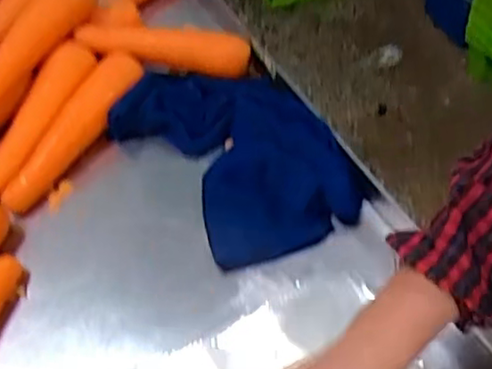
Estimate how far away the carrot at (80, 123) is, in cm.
71.6
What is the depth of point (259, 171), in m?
0.652
